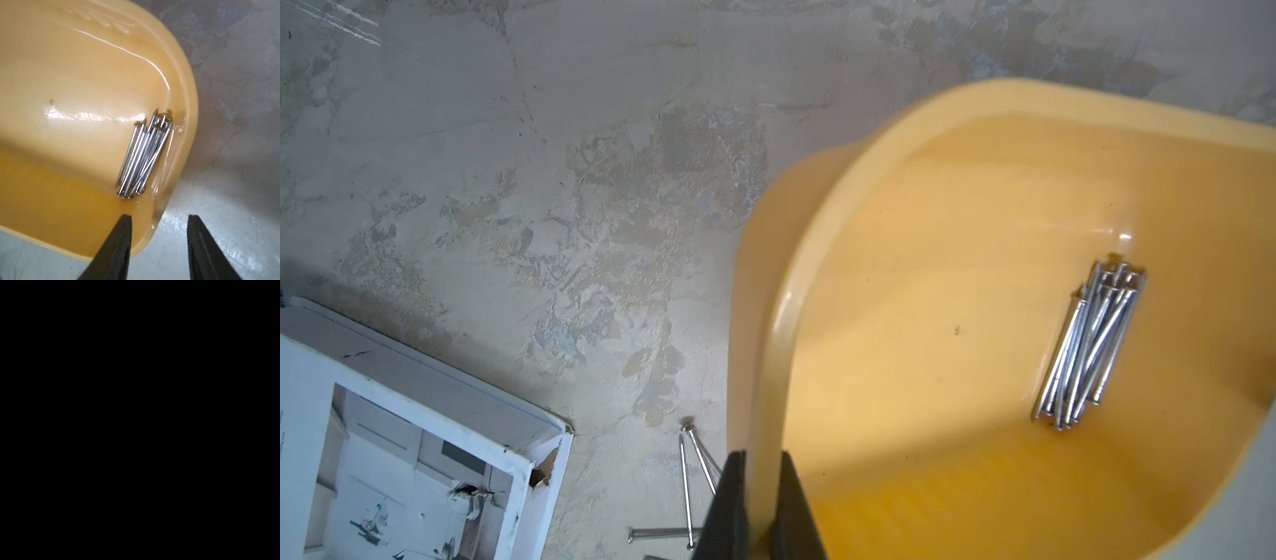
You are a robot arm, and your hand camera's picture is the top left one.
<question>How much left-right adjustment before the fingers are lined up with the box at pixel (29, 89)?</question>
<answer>Seen from the wrist camera, the box at pixel (29, 89) is offset from the fingertips by 12.1 cm to the left.</answer>
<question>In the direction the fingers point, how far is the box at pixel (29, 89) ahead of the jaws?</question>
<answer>Ignoring sideways offset, the box at pixel (29, 89) is ahead of the fingertips along the tool axis by 8.8 cm.</answer>
